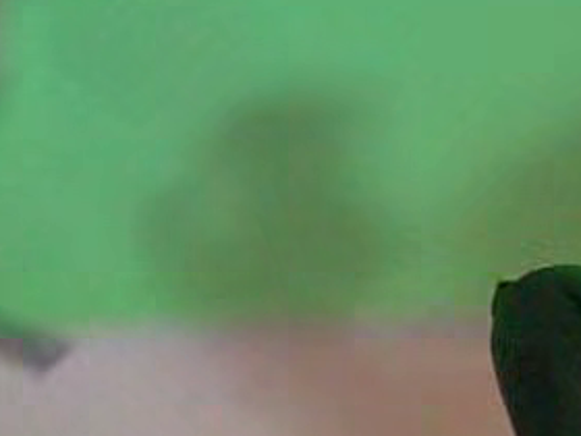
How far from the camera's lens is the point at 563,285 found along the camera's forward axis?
0.092 metres

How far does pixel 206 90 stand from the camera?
1.093ft

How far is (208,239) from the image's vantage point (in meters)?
0.374

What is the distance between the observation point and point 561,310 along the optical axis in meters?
0.090

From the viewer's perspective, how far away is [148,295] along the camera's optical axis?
395mm

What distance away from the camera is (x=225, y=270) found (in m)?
0.384

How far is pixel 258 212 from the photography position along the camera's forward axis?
365 millimetres

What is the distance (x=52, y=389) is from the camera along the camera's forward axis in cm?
43.5

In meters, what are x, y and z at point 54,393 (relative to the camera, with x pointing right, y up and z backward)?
(-0.125, -0.094, -0.437)

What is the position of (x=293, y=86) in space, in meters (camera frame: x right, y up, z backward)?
(0.000, 0.050, -0.331)

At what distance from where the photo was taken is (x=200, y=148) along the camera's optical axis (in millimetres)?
348
